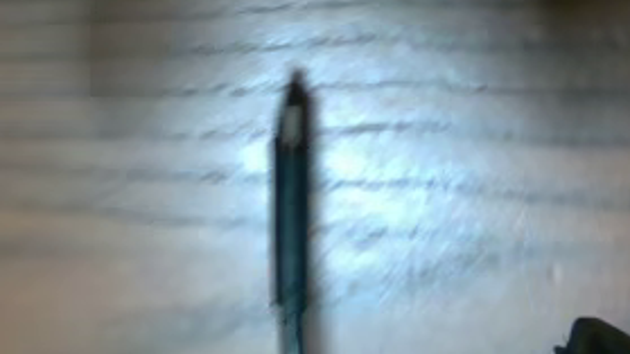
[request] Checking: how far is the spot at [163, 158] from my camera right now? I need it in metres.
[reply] About 0.132 metres.
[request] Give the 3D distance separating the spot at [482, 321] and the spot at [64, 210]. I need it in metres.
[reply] About 0.083 metres.
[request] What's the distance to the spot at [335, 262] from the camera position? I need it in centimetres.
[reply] About 14.1 centimetres.
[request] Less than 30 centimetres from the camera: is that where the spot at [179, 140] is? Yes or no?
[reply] Yes.
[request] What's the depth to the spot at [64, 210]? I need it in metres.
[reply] About 0.140 metres.
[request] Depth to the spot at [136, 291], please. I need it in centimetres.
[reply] About 14.8 centimetres.
